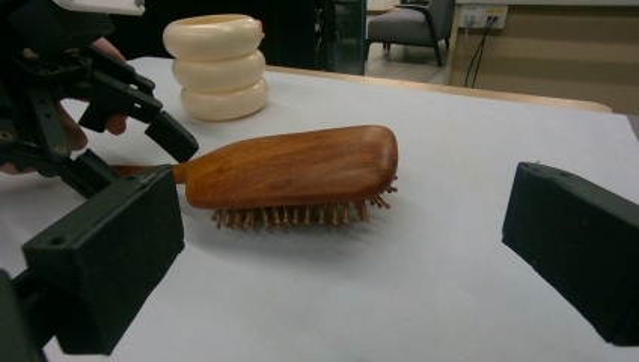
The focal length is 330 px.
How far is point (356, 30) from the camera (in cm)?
205.6
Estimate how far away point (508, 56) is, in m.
1.304
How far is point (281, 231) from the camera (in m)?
0.208
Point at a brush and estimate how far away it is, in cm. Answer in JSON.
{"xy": [293, 169], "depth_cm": 18.1}
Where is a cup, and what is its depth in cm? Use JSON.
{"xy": [219, 68], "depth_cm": 33.5}
